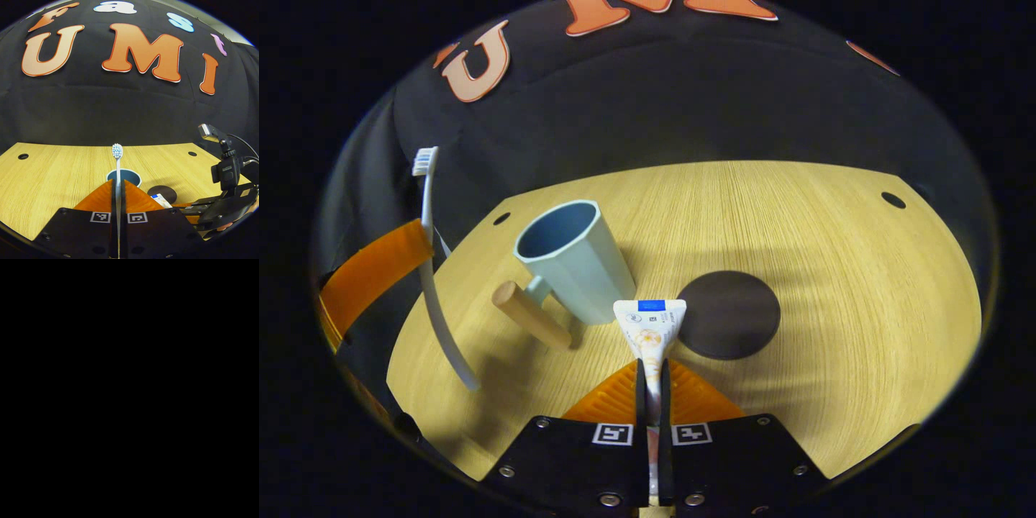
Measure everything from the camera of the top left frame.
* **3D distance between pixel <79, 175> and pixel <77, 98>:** 356 millimetres
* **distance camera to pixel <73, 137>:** 520 millimetres
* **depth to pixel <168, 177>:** 399 millimetres
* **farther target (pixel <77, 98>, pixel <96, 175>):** Pixel <77, 98>
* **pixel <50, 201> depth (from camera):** 203 millimetres
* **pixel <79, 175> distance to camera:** 352 millimetres
